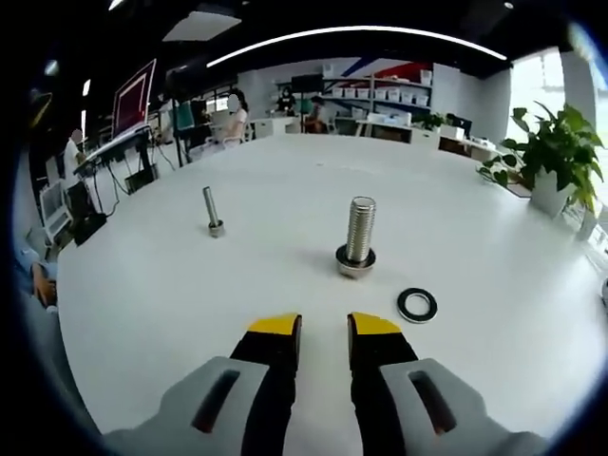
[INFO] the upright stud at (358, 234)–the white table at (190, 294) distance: 15 cm
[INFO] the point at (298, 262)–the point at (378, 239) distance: 9 cm
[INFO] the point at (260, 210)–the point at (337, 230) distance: 11 cm
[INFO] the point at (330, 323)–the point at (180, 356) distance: 11 cm
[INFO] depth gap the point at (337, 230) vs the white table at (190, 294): 8 cm
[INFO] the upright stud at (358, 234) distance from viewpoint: 15 cm
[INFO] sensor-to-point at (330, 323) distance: 13 cm
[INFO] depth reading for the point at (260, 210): 27 cm
